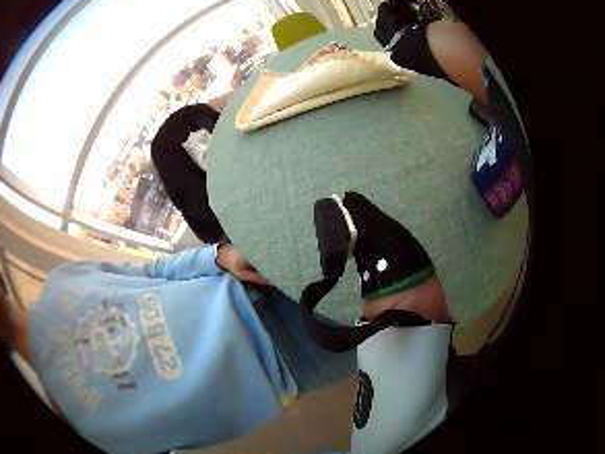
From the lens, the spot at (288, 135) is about 0.254m away.
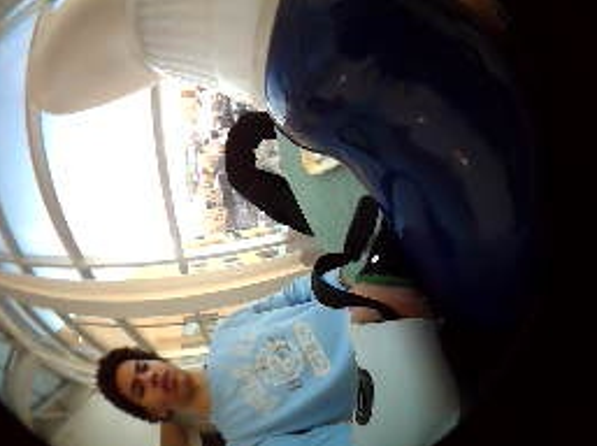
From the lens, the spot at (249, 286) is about 1.441m away.
